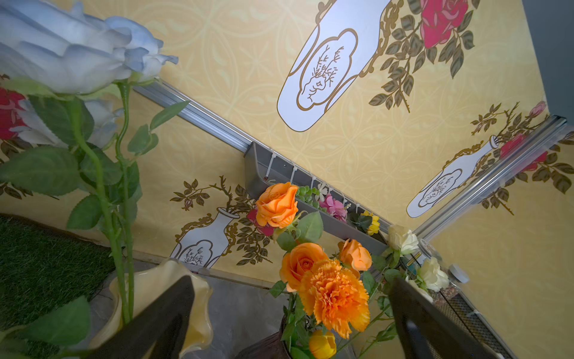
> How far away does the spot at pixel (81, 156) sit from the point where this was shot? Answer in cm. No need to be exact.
17 centimeters.
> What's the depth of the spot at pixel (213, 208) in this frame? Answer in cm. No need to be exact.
52 centimeters.
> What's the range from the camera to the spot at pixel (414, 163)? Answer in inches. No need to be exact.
23 inches.
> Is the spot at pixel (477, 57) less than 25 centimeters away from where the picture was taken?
No.
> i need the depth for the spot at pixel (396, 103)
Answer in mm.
475 millimeters.
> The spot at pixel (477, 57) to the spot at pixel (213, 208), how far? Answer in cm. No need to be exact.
72 centimeters.
